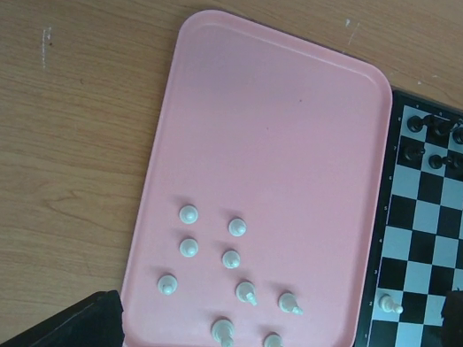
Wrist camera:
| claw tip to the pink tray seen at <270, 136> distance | 0.249 m |
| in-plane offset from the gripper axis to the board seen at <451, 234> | 0.186 m to the right; 0.133 m down |
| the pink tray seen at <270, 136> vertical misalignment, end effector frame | 0.023 m down |
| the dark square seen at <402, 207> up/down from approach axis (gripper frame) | 0.098 m down |
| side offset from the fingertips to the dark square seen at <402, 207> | 0.125 m to the right |
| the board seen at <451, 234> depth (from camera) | 0.377 m |
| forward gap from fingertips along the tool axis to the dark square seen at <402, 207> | 0.246 m |
